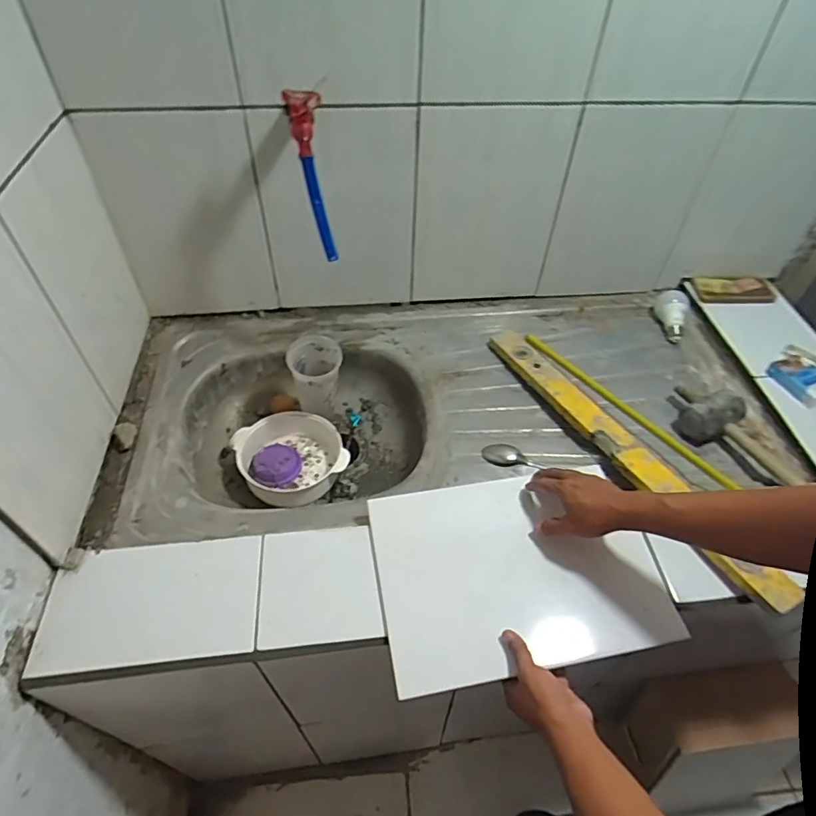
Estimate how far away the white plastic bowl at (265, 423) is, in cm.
91.0
